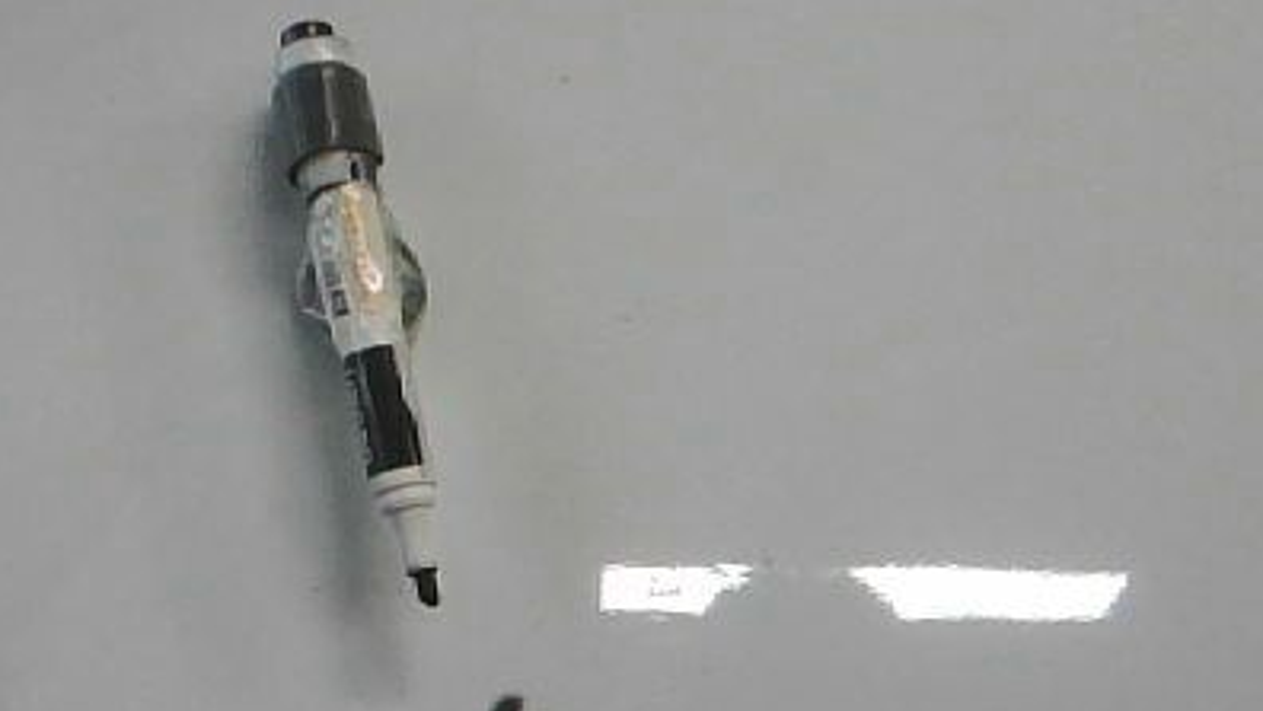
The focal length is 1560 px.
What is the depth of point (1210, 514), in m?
0.37
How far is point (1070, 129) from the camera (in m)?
0.38
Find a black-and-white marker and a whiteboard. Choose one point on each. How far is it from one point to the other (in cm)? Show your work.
Black-and-white marker: pixel (361, 298), depth ≈ 35.5 cm
Whiteboard: pixel (1111, 189), depth ≈ 37.8 cm
Difference in the image plane ≈ 18.1 cm
Depth difference = 37.8 − 35.5 = 2.3 cm
Distance = √(difference in the image plane² + depth difference²) = √(18.1² + 2.3²) = 18.2 cm
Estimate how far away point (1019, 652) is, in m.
0.36
